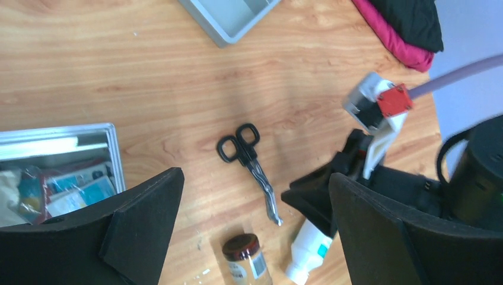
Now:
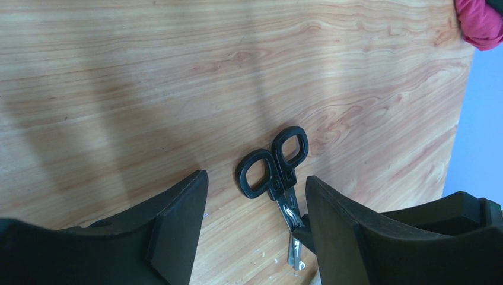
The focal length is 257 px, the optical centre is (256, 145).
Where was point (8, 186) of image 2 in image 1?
[152, 112]
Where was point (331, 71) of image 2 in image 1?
[290, 83]
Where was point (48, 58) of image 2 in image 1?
[167, 72]
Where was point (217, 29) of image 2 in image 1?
[224, 63]
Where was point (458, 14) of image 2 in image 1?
[392, 52]
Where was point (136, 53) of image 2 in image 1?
[194, 71]
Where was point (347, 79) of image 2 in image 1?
[303, 87]
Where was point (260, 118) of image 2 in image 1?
[249, 102]
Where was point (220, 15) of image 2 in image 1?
[226, 58]
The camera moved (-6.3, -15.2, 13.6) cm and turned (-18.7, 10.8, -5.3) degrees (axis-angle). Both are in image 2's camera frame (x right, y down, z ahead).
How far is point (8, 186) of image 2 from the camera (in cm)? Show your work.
In image 1: (152, 112)
Lens distortion: small
With the camera's turn undone = (152, 112) rotated by (18.7, -10.8, 5.3) degrees = (82, -5)
Disparity in y = -5 - 186 = -191 px
Pixels from centre = -5 - 145 = -150 px
Depth = (focal length · move down - pixels from centre · move ahead) / disparity = (257 · (-15.2) - (-150) · 13.6) / (-191) = (-3906.4 - (-2040)) / (-191) = -1866.4 / (-191) = 9.8 cm
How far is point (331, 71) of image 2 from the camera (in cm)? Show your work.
In image 1: (290, 83)
Lens distortion: small
With the camera's turn undone = (290, 83) rotated by (18.7, -10.8, 5.3) degrees = (253, -14)
Disparity in y = -14 - 71 = -85 px
Pixels from centre = -14 - 145 = -159 px
Depth = (focal length · move down - pixels from centre · move ahead) / disparity = (257 · (-15.2) - (-159) · 13.6) / (-85) = (-3906.4 - (-2162.4)) / (-85) = -1744 / (-85) = 20.5 cm
